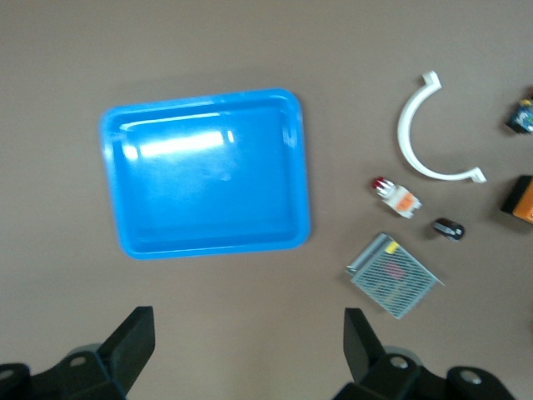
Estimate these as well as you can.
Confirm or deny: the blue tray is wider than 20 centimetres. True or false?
True.
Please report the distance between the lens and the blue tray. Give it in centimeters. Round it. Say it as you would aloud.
Fifty-seven centimetres.
